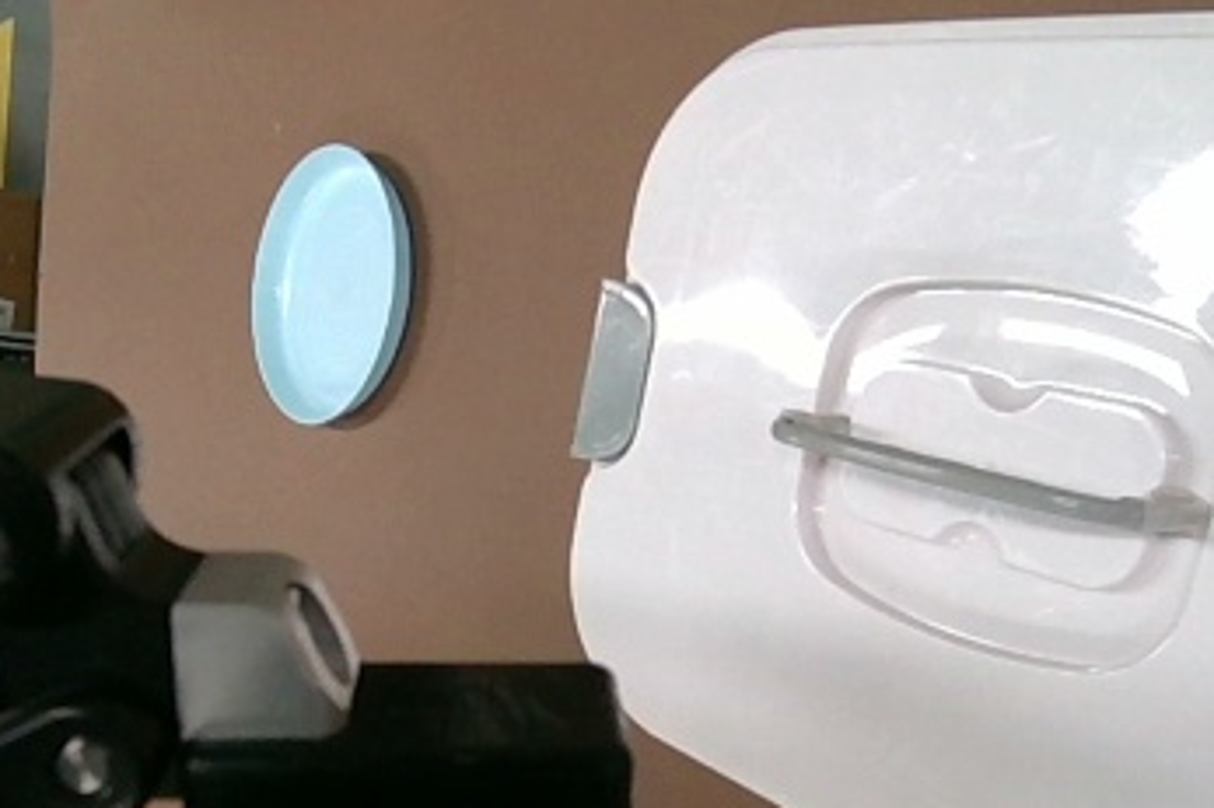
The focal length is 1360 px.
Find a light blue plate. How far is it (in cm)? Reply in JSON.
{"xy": [334, 239], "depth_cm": 92.1}
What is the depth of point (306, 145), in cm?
97.1
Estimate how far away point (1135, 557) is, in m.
0.340
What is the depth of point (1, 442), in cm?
12.1
